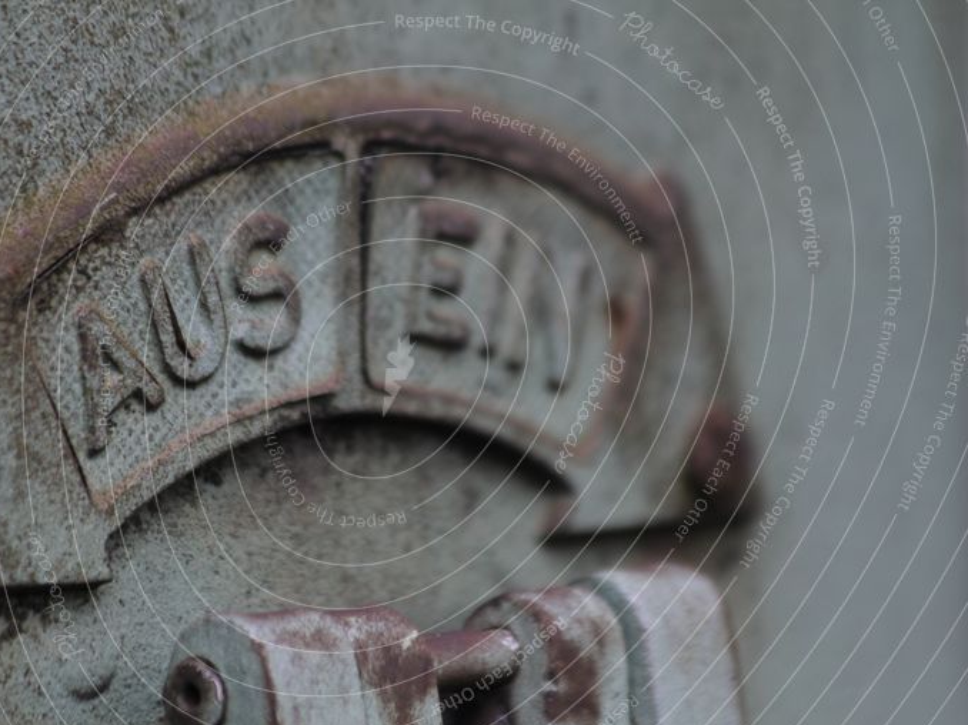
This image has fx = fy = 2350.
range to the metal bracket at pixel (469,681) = 25.7 cm
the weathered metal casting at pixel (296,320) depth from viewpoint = 26.9 cm
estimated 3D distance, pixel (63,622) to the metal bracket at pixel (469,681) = 4.4 cm
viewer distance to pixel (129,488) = 25.4 cm
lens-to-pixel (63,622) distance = 25.2 cm
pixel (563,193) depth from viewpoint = 29.2 cm
